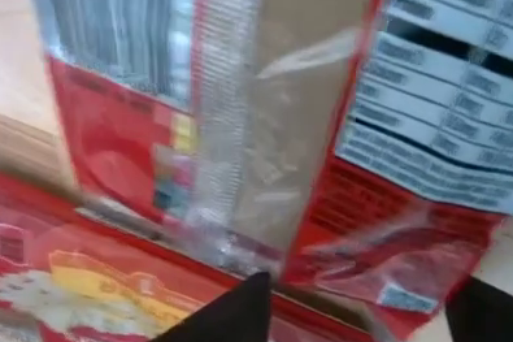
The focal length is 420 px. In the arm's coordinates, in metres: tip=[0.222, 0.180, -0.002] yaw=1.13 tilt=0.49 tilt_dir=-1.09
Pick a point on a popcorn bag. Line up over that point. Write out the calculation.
Popcorn bag: pixel (82, 290)
Spot straight below the gripper: (355, 288)
Error right in the picture ≈ -0.085 m
Error up in the picture ≈ -0.020 m
Picture right, in the arm's axes = (cos(yaw), sin(yaw)) = (cos(1.13), sin(1.13)) = (0.427, 0.904)
Picture up, in the arm's axes = (-sin(yaw), cos(yaw)) = (-0.904, 0.427)
Move = error right × picture right + error up × picture up = -0.085 × (0.427, 0.904) + (-0.020) × (-0.904, 0.427) = (-0.018, -0.085) m
Goal = tip + move = (0.222, 0.180) + (-0.018, -0.085) = (0.204, 0.095) m
Distance to move = √((-0.018)² + (-0.085)²) = 0.087 m
Lined up to begin with (within 0.02 m)? 0.087 ≥ 0.02, so no
